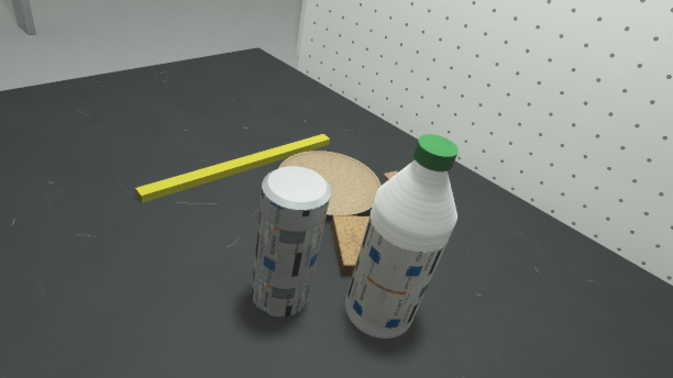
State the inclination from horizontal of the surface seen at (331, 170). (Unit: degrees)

Around 1°

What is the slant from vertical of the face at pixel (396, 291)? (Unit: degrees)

Around 0°

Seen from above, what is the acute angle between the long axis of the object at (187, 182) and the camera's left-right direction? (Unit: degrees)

Around 41°

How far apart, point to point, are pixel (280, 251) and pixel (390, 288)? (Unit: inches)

Around 4 in

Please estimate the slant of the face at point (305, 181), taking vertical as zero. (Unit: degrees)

Around 90°

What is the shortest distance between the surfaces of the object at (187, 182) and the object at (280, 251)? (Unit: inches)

Around 6 in

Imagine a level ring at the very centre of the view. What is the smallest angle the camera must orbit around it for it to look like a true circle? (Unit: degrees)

Around 53°

